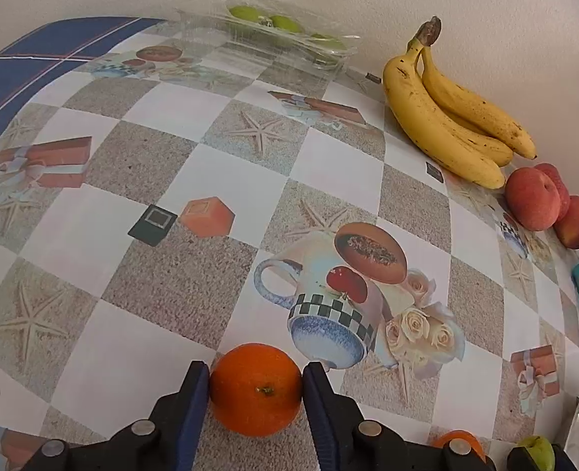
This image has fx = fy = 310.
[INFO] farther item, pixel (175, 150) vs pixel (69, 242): pixel (175, 150)
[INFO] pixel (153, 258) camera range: 15.1 centimeters
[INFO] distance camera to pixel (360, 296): 17.2 centimeters
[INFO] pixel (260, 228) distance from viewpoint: 17.8 centimeters
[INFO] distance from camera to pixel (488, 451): 14.0 centimeters
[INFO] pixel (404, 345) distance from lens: 16.3 centimeters
